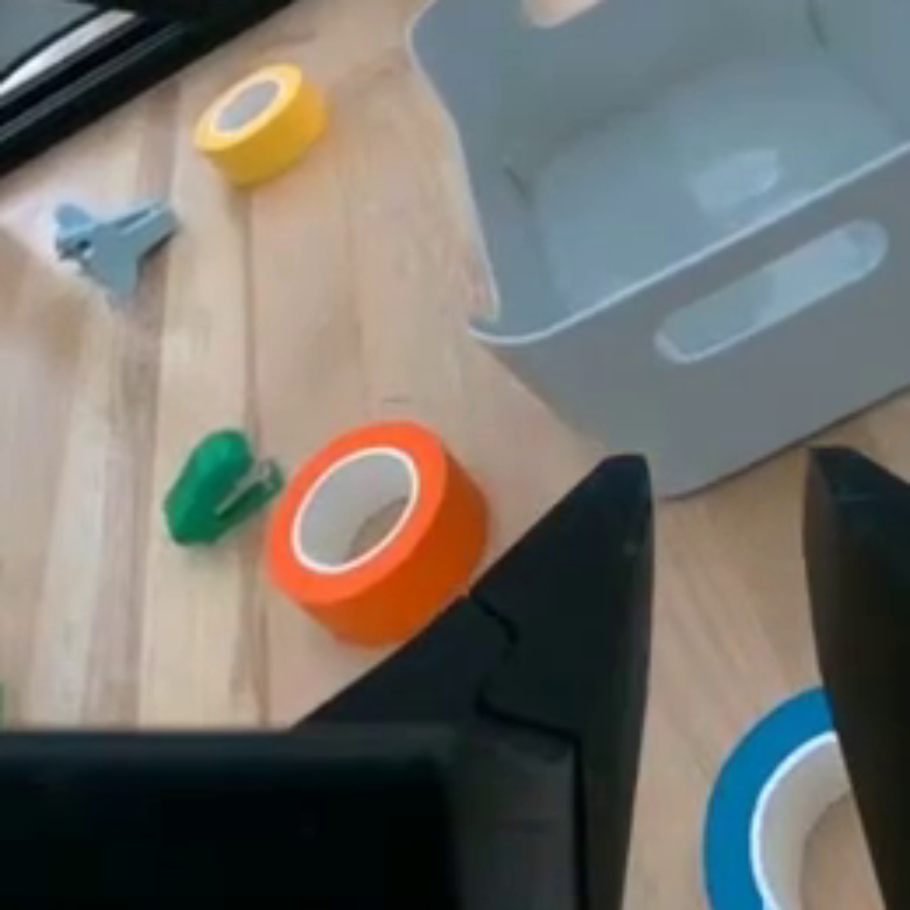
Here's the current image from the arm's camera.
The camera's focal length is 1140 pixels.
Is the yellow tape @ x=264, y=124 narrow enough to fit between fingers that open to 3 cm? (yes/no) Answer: No.
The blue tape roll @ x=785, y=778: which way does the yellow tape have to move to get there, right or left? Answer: Right.
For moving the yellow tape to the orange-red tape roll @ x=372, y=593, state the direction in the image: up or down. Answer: Down.
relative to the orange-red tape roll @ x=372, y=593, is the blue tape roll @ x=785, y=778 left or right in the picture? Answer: Right.
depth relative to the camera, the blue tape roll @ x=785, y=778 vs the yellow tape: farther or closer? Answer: Closer.
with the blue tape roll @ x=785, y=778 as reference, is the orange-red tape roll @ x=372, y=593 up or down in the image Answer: Up.
